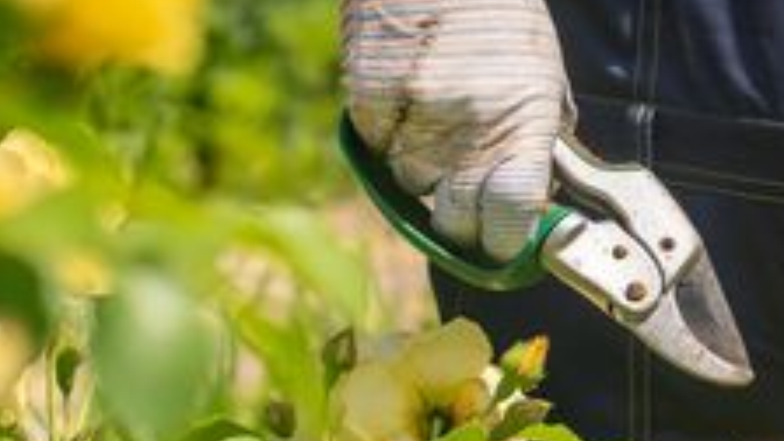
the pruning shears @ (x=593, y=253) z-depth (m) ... 2.069
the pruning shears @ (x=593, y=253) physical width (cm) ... 6.6
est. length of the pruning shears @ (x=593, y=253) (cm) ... 20.9
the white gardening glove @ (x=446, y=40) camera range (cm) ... 203.4
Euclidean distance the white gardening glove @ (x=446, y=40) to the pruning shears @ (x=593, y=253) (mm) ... 127
